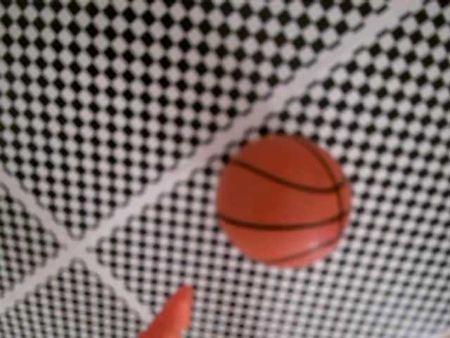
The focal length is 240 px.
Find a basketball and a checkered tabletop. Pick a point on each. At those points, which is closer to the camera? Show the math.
Basketball: at (281, 199), depth ≈ 8.4 cm
Checkered tabletop: at (105, 105), depth ≈ 13.0 cm
Comparison: 8.4 < 13.0
Closer to the camera: basketball
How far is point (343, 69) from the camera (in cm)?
12.1
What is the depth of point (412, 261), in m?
0.153
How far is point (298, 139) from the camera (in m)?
0.098
